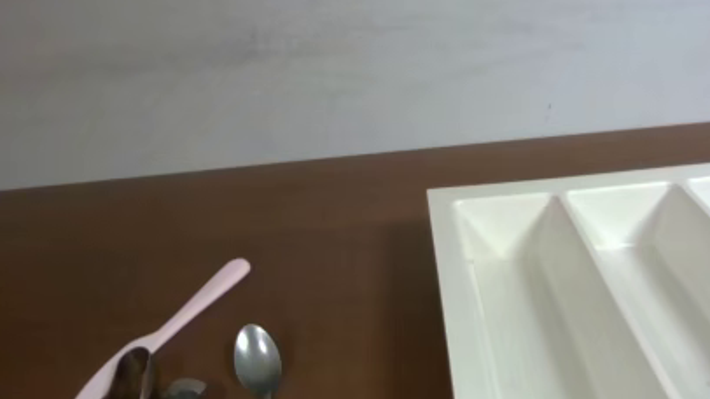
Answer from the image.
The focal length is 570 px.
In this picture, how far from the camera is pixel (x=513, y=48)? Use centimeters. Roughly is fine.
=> 56 centimetres.
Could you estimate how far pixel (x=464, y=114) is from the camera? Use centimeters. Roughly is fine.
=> 60 centimetres.
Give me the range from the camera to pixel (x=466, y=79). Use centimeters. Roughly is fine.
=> 58 centimetres.
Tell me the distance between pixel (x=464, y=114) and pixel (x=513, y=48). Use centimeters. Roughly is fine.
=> 8 centimetres.
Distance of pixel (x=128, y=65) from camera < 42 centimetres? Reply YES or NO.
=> NO.
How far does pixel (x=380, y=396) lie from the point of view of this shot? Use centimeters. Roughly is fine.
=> 32 centimetres.
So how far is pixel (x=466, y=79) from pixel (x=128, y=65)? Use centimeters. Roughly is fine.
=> 35 centimetres.
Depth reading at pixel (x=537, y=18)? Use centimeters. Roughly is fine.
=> 55 centimetres.
